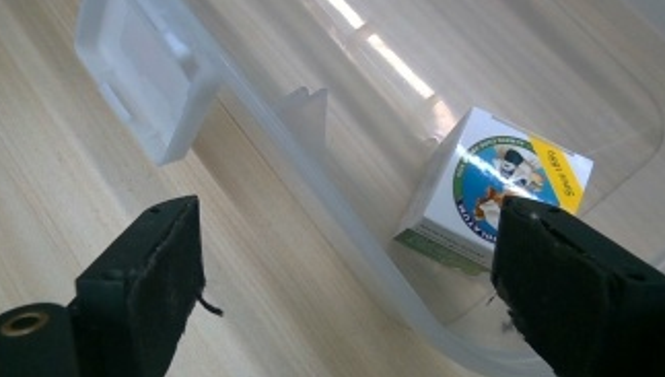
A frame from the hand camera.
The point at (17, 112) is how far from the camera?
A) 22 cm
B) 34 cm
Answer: A
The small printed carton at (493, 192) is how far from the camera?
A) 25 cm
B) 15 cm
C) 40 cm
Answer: B
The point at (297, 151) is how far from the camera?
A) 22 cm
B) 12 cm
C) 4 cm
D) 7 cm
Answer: A
